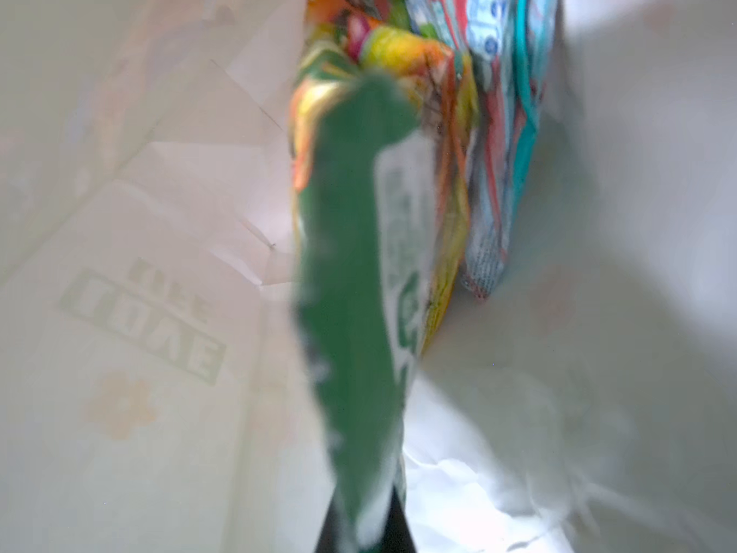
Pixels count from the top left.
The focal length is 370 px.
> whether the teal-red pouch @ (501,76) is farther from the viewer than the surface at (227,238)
No
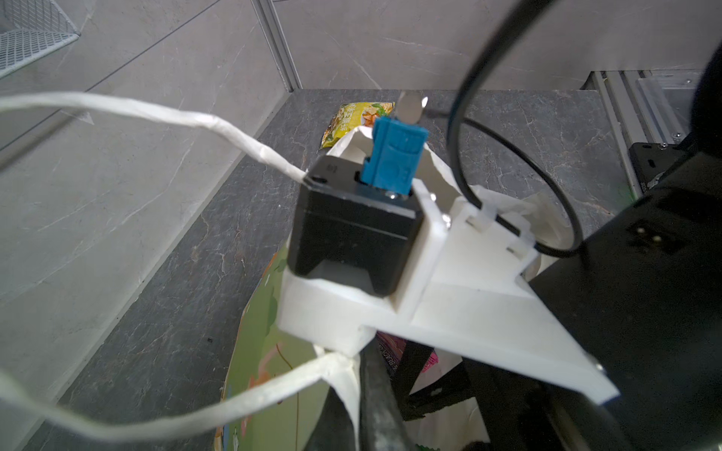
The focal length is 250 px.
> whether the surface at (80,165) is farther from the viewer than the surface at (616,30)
No
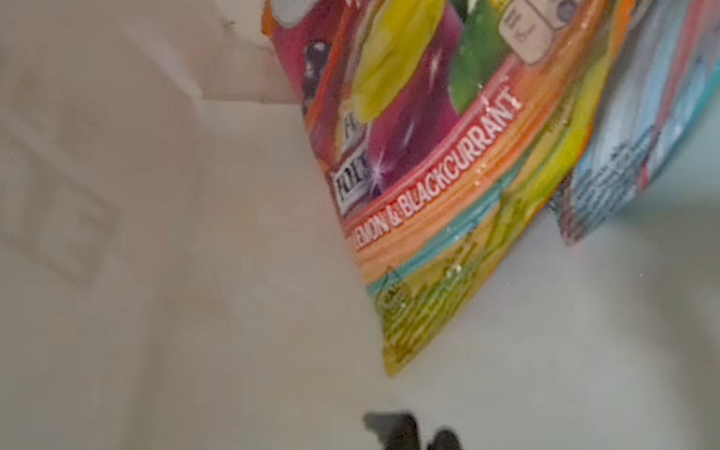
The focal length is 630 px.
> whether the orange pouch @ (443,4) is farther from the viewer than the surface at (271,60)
No
